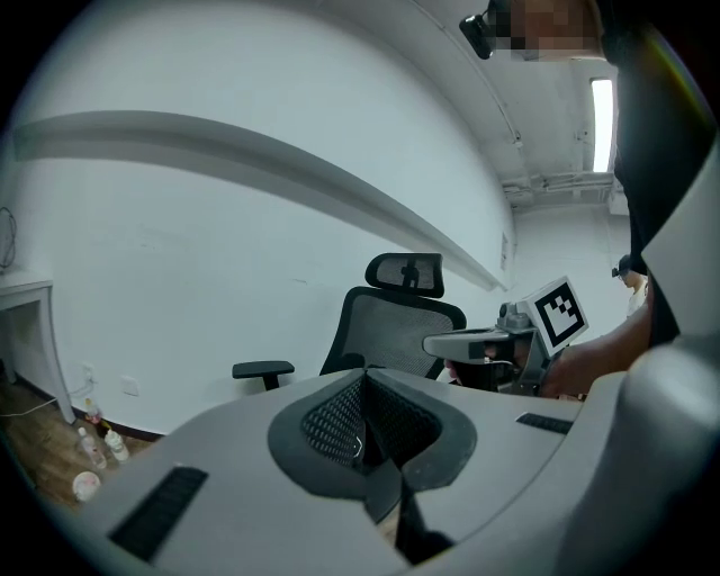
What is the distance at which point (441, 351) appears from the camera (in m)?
0.18

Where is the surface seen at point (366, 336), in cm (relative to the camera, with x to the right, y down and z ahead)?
(2.1, 19.7, 65.8)

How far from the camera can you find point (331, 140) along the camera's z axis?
563mm

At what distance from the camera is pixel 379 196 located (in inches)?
30.25

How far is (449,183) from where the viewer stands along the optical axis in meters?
1.07

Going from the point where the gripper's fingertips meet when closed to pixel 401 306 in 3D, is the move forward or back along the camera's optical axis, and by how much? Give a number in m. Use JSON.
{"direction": "forward", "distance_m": 0.506}

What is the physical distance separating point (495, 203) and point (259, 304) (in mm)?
2740

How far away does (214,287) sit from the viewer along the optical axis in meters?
0.53

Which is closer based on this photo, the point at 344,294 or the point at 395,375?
the point at 395,375

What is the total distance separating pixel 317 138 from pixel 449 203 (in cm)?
96.8

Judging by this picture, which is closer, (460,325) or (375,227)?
(460,325)

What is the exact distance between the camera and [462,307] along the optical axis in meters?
1.63

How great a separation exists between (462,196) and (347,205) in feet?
3.49

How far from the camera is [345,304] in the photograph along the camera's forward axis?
0.78m

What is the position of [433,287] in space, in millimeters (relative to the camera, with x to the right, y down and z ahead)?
(241, 0, 537)

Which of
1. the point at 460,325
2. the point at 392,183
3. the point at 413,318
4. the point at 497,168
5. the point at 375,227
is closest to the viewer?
the point at 460,325

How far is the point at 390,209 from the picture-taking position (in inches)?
34.73

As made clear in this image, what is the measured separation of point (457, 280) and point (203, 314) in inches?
71.80

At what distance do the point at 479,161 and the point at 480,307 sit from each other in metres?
1.81

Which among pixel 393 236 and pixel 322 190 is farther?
pixel 393 236

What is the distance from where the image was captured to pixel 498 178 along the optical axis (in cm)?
191.6

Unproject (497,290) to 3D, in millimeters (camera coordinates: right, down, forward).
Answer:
(2223, 55, 2325)

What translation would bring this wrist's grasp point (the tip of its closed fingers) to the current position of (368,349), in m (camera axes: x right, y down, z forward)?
(0.021, 0.185, 0.520)

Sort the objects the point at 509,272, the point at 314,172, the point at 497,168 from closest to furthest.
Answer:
the point at 314,172 < the point at 497,168 < the point at 509,272

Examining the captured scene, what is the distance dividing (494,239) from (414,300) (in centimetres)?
195.3

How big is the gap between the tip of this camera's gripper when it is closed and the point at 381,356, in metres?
0.52

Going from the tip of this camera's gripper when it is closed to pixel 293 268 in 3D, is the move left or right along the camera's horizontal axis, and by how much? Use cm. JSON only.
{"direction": "left", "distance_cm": 29.8}
